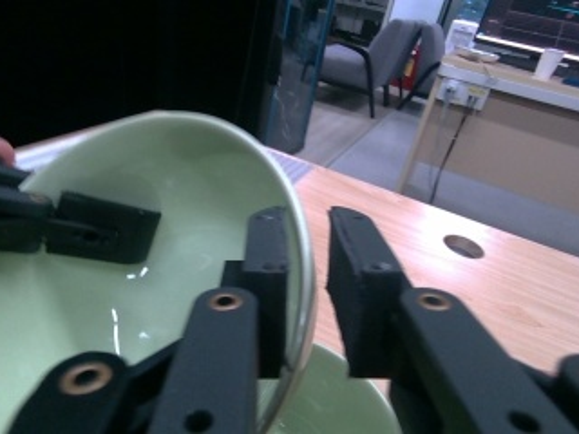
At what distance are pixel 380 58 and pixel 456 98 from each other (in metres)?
2.005

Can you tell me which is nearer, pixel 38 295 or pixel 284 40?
pixel 38 295

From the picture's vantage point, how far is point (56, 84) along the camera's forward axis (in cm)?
120.5

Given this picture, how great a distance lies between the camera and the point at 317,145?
2.528 m

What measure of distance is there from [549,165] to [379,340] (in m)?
1.676

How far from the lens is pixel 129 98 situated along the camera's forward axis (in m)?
1.469

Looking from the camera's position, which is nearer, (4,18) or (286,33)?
(4,18)

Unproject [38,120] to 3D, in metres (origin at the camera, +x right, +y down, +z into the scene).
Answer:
(-0.788, -0.305, 1.195)

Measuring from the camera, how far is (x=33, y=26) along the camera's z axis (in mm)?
1079

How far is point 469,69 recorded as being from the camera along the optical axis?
145.8 cm

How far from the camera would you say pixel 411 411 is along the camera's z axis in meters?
0.069

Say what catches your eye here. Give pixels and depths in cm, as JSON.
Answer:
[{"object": "bowl", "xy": [163, 299], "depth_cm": 16.0}]

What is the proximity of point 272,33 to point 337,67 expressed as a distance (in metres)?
1.979

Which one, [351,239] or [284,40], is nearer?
[351,239]

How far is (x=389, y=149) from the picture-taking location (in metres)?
2.712

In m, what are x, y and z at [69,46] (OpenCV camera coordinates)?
(-0.689, -0.536, 1.195)

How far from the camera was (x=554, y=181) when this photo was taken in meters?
1.475

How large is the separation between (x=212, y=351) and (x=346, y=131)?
2929 millimetres
